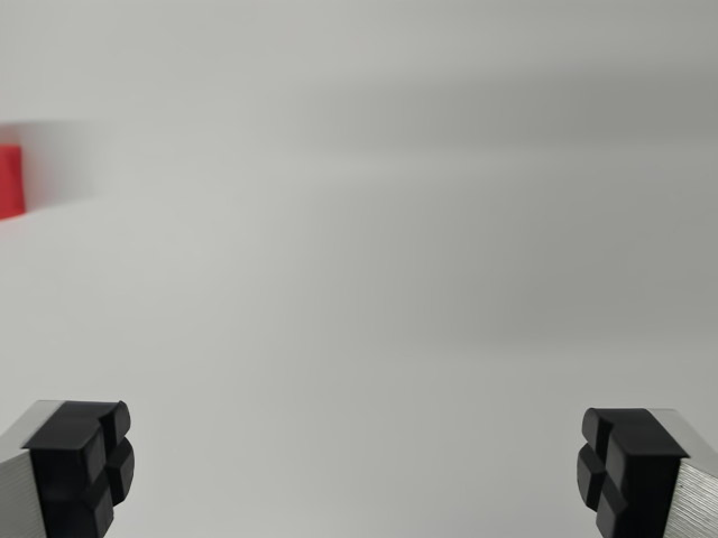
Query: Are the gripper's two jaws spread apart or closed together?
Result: Spread apart
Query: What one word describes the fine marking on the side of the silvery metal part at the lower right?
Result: Ridged
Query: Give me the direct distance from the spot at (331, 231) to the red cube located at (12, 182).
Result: 9.5 inches
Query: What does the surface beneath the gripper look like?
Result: It is a plain, smooth, pale grey surface with soft shadows across it.
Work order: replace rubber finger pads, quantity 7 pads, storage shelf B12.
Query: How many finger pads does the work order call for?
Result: The work order calls for 7 pads.
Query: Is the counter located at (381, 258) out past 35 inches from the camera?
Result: No
